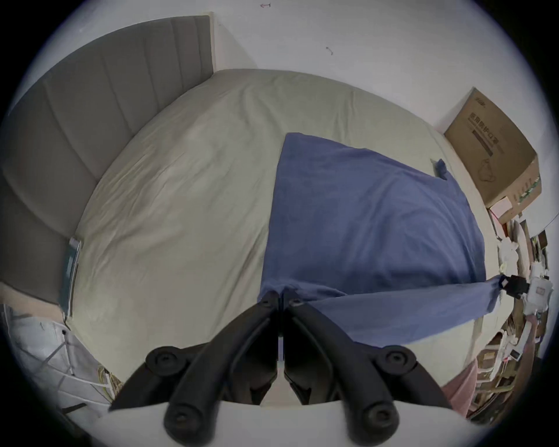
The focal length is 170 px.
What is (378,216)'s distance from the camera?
0.796 feet

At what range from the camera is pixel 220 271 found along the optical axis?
185 millimetres

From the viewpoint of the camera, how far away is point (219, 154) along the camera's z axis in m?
0.270

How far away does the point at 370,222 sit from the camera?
23.5 centimetres

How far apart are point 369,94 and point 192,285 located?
1.006 m

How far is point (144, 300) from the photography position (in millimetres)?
154

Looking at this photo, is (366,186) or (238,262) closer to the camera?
(238,262)

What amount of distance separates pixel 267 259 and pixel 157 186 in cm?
22.7

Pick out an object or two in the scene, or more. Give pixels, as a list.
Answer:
- grey padded headboard (90,105)

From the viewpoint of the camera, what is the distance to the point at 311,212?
231 millimetres

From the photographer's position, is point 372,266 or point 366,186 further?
point 366,186

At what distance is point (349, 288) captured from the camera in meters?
0.188

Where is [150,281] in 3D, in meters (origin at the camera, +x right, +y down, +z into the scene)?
(-0.171, 0.076, 0.167)

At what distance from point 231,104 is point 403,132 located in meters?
0.578

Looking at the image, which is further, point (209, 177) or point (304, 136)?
point (304, 136)

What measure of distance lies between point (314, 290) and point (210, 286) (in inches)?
4.89

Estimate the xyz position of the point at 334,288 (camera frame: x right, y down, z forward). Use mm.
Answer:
(67, 79, 187)

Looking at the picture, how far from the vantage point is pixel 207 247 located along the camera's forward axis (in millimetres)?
196
